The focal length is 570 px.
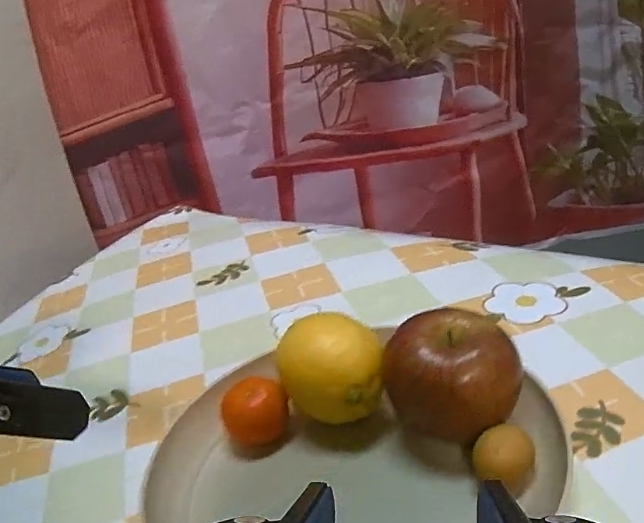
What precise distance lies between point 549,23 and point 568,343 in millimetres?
752

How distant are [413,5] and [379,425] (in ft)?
2.421

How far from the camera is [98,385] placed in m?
0.387

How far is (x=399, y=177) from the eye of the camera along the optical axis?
3.113ft

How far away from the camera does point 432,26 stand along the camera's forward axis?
85.2cm

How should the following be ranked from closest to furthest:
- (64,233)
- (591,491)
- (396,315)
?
1. (591,491)
2. (396,315)
3. (64,233)

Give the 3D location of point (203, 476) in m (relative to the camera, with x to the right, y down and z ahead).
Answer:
(-0.062, 0.106, 0.276)

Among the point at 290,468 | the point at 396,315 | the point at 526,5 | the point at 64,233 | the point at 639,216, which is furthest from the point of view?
the point at 64,233

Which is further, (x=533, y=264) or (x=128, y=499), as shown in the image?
(x=533, y=264)

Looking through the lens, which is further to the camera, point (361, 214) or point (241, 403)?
point (361, 214)

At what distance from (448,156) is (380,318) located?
2.033 feet

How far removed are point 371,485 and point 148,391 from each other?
18.1 centimetres

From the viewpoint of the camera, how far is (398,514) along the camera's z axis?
234mm

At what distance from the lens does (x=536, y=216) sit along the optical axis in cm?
101.8

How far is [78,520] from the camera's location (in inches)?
10.75

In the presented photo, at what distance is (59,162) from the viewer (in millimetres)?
1115

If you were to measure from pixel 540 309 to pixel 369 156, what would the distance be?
0.603m

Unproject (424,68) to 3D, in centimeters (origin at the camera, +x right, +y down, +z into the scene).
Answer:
(15.2, -31.0, 87.8)

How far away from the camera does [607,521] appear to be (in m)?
0.206

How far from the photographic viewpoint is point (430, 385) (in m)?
0.244

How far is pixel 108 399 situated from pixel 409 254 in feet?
0.847

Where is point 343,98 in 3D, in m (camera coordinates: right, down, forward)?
(0.028, -0.254, 0.882)

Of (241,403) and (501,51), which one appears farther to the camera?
(501,51)
